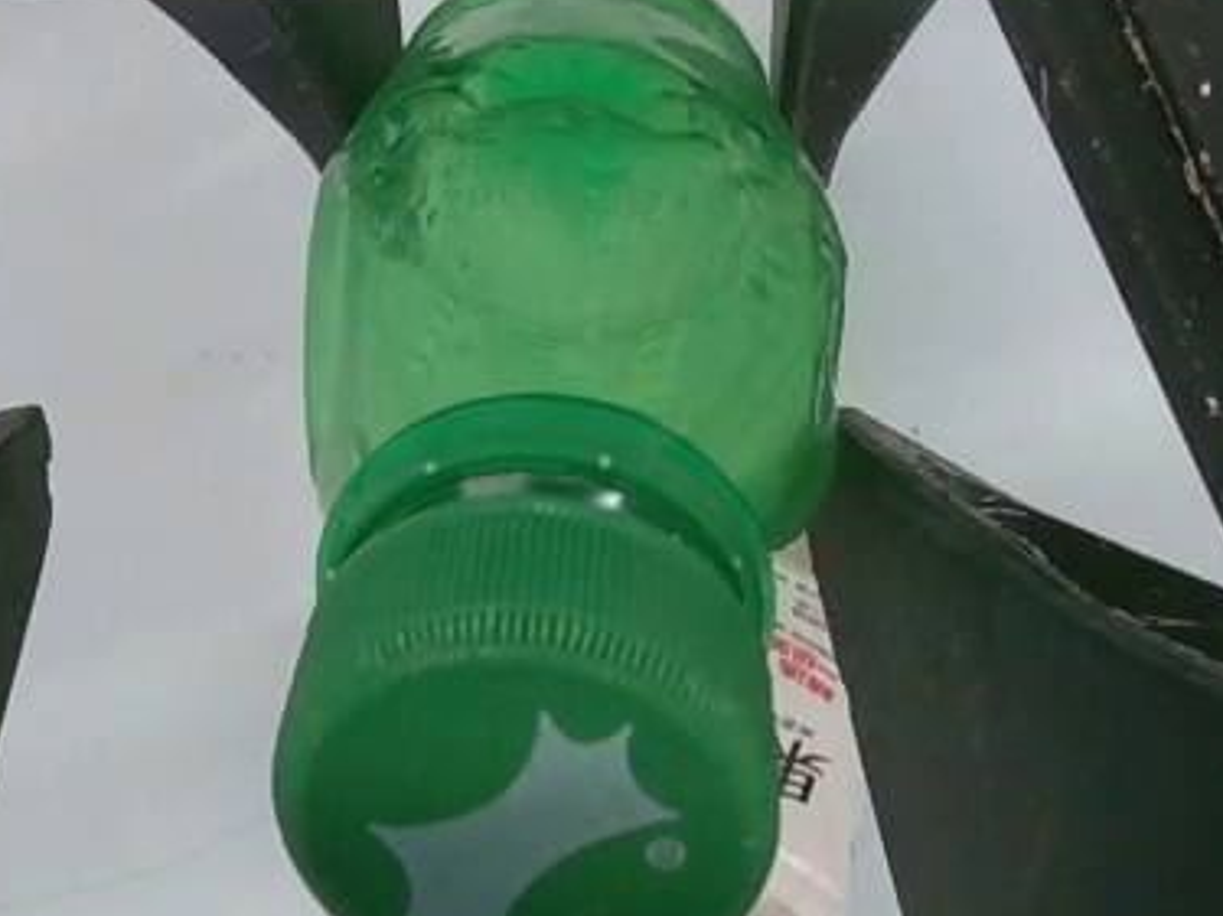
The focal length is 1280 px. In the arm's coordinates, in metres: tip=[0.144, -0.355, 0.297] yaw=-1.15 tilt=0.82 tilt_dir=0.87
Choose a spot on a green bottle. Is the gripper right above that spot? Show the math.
Green bottle: pixel (575, 291)
Spot straight below the gripper: (814, 200)
Gap right in the picture ≈ 0.028 m (measured in the arm's xy plane; from this camera angle, the point appears left of the landing spot)
Gap up in the picture ≈ 0.023 m (measured in the arm's xy plane; from this camera angle, the point appears below the landing spot)
Picture right, in the arm's axes = (cos(yaw), sin(yaw)) = (cos(-1.15), sin(-1.15)) = (0.408, -0.913)
Picture up, in the arm's axes = (-sin(yaw), cos(yaw)) = (0.913, 0.408)
Move = gap right × picture right + gap up × picture up = 0.028 × (0.408, -0.913) + 0.023 × (0.913, 0.408) = (0.032, -0.016) m
New position = tip + move = (0.144, -0.355) + (0.032, -0.016) = (0.176, -0.371) m
Distance to move = √(0.032² + (-0.016)²) = 0.036 m
Lined up (within 0.02 m)? 0.036 ≥ 0.02, so no
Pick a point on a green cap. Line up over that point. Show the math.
Green cap: pixel (526, 754)
Spot straight below the gripper: (814, 200)
Gap right in the picture ≈ 0.037 m (measured in the arm's xy plane; from this camera angle, the point appears left of the landing spot)
Gap up in the picture ≈ 0.000 m
Picture right, in the arm's axes = (cos(yaw), sin(yaw)) = (cos(-1.15), sin(-1.15)) = (0.408, -0.913)
Picture up, in the arm's axes = (-sin(yaw), cos(yaw)) = (0.913, 0.408)
Move = gap right × picture right + gap up × picture up = 0.037 × (0.408, -0.913) + 0.000 × (0.913, 0.408) = (0.015, -0.034) m
New position = tip + move = (0.144, -0.355) + (0.015, -0.034) = (0.159, -0.389) m
Distance to move = √(0.015² + (-0.034)²) = 0.037 m
Lined up already (within 0.02 m)? 0.037 ≥ 0.02, so no
